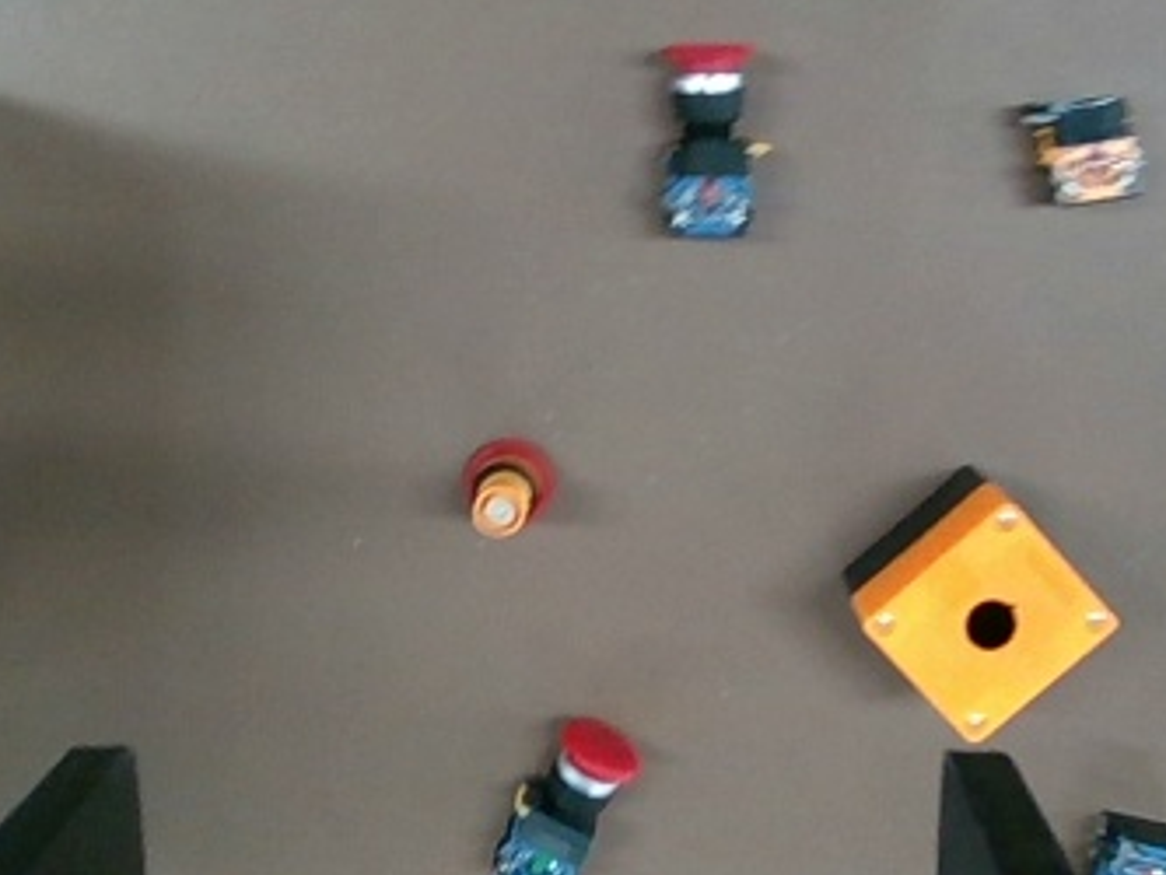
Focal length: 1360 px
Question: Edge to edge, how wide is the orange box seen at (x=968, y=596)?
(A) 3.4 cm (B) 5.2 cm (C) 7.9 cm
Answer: C

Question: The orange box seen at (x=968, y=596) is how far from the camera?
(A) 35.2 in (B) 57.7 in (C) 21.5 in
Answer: C

